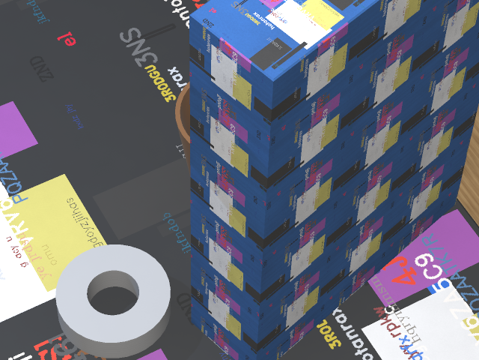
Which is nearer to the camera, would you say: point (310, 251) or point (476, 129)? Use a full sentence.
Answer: Comparing how far point (310, 251) and point (476, 129) are from the camera, the nearer is point (310, 251).
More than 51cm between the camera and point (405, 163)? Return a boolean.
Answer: True
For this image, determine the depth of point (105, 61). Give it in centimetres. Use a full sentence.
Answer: In this image, the depth of point (105, 61) is roughly 110.8cm.
